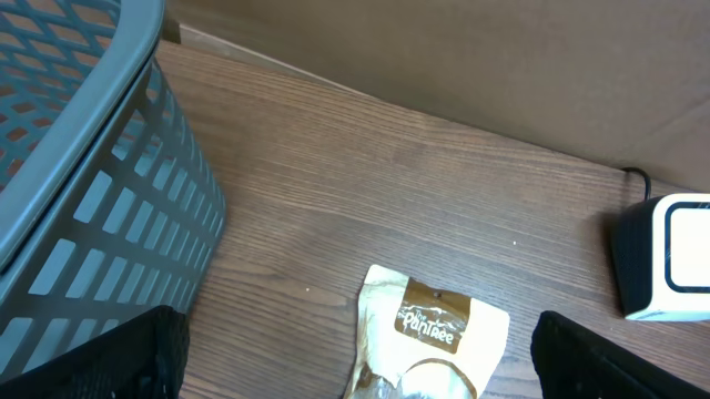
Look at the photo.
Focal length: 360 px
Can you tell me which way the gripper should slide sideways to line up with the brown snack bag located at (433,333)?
right
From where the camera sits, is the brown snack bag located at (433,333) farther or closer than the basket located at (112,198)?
farther
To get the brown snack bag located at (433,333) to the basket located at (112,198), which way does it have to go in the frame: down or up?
up
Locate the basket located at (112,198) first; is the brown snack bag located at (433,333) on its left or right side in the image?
right
